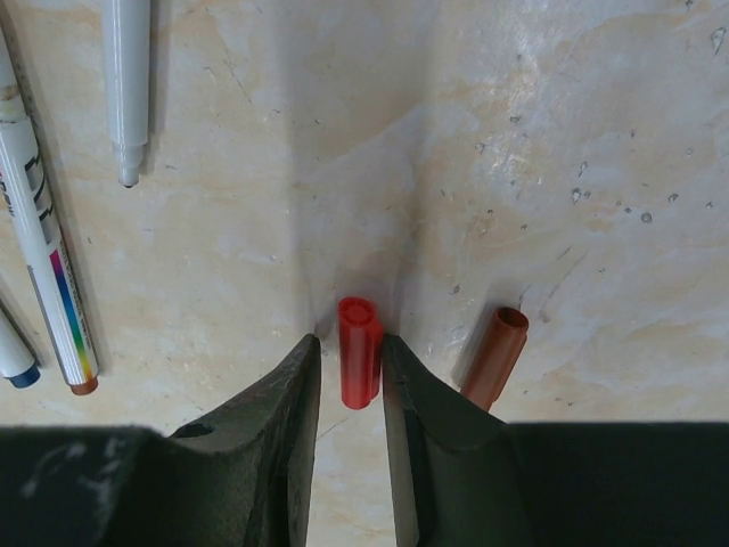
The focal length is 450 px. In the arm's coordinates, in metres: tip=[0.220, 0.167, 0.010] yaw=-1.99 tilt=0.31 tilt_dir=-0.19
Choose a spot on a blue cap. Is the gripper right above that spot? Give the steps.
Blue cap: pixel (24, 381)
Spot straight below the gripper: (353, 337)
Error right in the image ≈ -0.119 m
Error up in the image ≈ -0.022 m
Image right, in the arm's axes = (cos(yaw), sin(yaw)) = (cos(-1.99), sin(-1.99)) = (-0.407, -0.913)
Image up, in the arm's axes = (-sin(yaw), cos(yaw)) = (0.913, -0.407)
Move = error right · image right + error up · image up = -0.119 · (-0.407, -0.913) + (-0.022) · (0.913, -0.407) = (0.028, 0.118) m
Target = tip + move = (0.220, 0.167) + (0.028, 0.118) = (0.248, 0.285) m
Length of the move = √(0.028² + 0.118²) = 0.121 m
Lined up (within 0.02 m)? 0.121 ≥ 0.02, so no
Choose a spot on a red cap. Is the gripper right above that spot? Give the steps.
Red cap: pixel (360, 329)
Spot straight below the gripper: (353, 337)
Error right in the image ≈ 0.003 m
Error up in the image ≈ 0.012 m
Image right, in the arm's axes = (cos(yaw), sin(yaw)) = (cos(-1.99), sin(-1.99)) = (-0.407, -0.913)
Image up, in the arm's axes = (-sin(yaw), cos(yaw)) = (0.913, -0.407)
Move = error right · image right + error up · image up = 0.003 · (-0.407, -0.913) + 0.012 · (0.913, -0.407) = (0.010, -0.008) m
Target = tip + move = (0.220, 0.167) + (0.010, -0.008) = (0.230, 0.159) m
Length of the move = √(0.010² + (-0.008)²) = 0.013 m
Lined up (within 0.02 m)? 0.013 < 0.02, so yes
